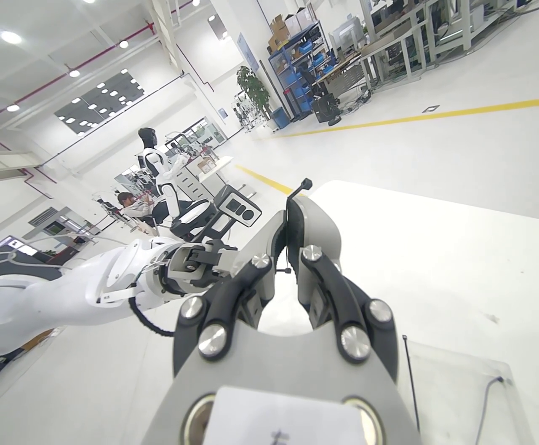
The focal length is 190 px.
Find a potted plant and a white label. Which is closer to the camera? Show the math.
Potted plant: pixel (249, 84), depth ≈ 496.4 cm
White label: pixel (244, 416), depth ≈ 4.2 cm
Compare the depths: 4.2 < 496.4
Answer: white label
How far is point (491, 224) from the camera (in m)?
0.320
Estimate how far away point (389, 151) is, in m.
1.894
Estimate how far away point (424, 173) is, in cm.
144.1
